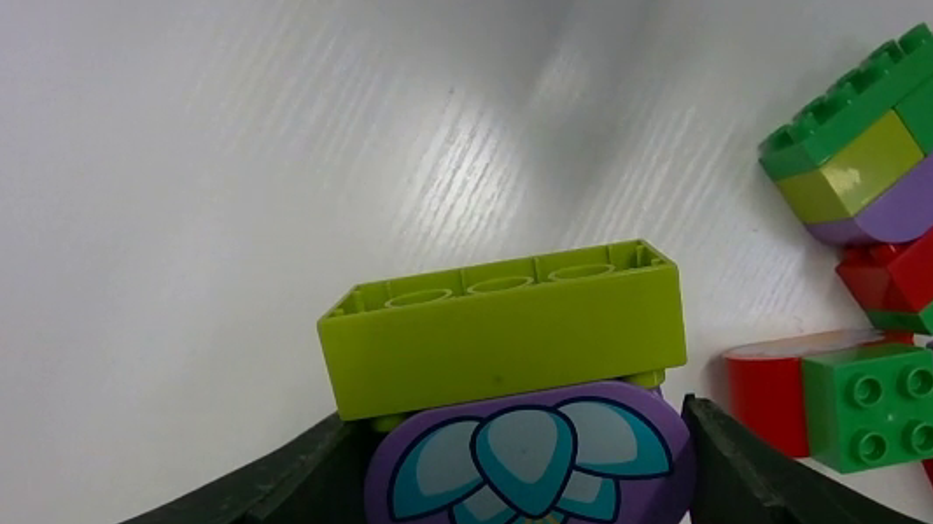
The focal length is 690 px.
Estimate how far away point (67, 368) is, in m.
0.211
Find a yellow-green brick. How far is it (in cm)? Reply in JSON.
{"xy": [830, 193], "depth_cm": 21.3}
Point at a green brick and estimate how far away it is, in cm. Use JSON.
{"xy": [872, 416], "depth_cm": 19.0}
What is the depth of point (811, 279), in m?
0.243
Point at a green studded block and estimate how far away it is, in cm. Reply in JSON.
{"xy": [473, 333], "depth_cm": 12.0}
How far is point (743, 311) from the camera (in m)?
0.240
